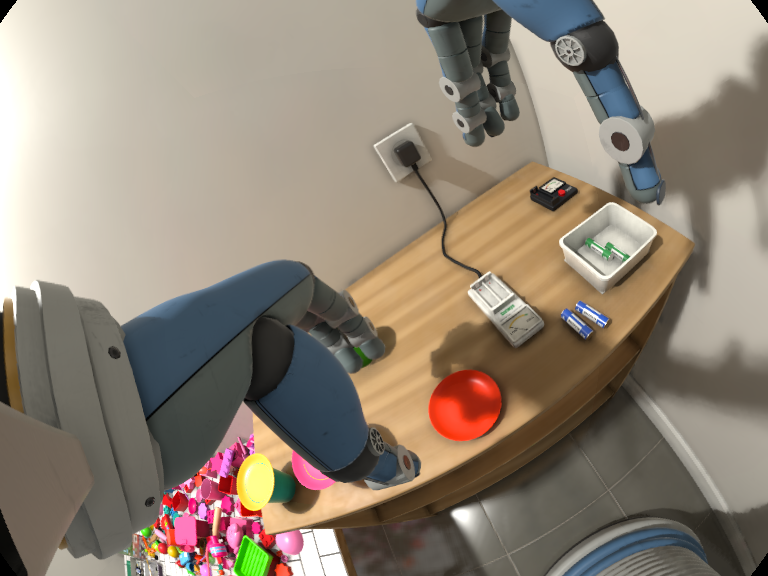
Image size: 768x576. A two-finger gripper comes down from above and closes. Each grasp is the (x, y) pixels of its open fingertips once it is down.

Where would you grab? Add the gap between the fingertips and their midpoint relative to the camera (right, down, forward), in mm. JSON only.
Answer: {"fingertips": [[561, 309], [593, 344]], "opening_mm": 67, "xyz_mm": [243, 48, 293]}

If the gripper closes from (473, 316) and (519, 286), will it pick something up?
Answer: Yes

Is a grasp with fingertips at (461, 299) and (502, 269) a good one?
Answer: No

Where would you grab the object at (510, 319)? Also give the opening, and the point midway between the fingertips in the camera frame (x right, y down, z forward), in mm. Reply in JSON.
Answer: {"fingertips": [[483, 324], [523, 293]], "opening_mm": 73, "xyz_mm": [167, 29, 366]}

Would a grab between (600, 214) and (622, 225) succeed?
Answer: No

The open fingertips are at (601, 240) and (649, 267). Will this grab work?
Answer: Yes

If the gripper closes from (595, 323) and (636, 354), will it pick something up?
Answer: No

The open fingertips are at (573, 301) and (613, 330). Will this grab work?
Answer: Yes

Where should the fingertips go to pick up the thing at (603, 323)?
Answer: [[569, 305], [614, 329]]

